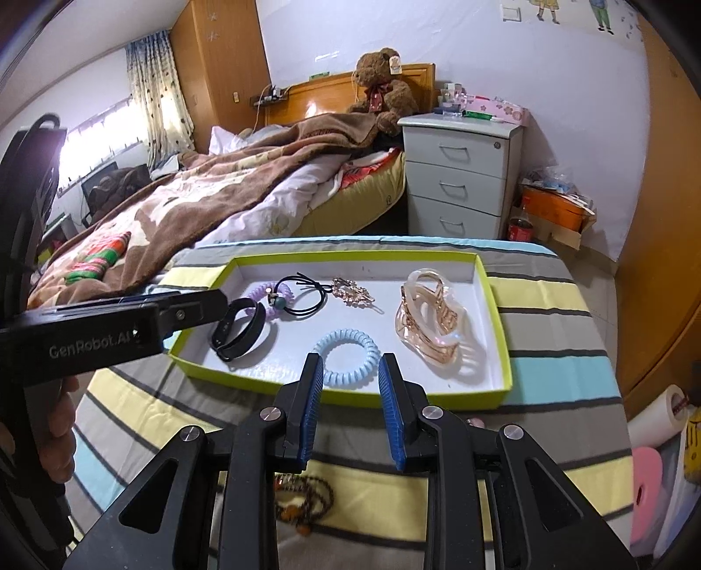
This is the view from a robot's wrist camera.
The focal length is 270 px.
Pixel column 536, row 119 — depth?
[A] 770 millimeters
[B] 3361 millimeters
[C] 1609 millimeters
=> [A] 770 millimeters
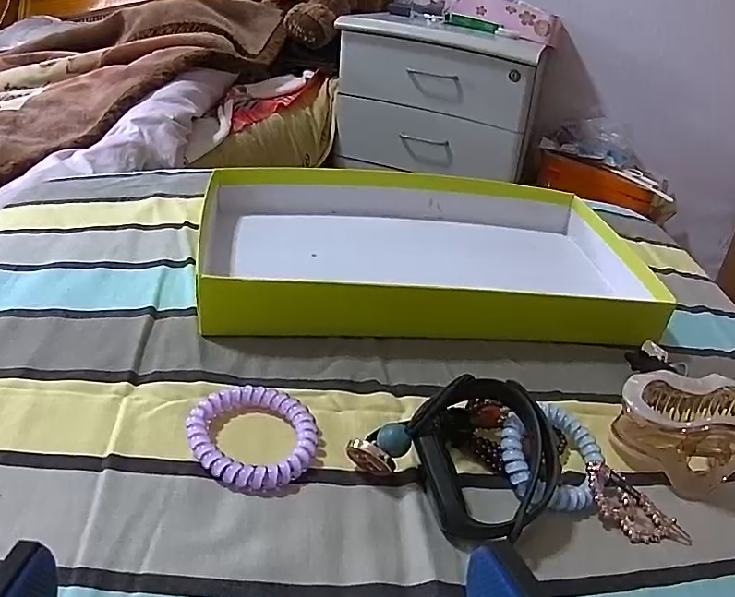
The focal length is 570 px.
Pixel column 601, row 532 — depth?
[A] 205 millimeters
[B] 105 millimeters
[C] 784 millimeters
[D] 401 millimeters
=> [A] 205 millimeters
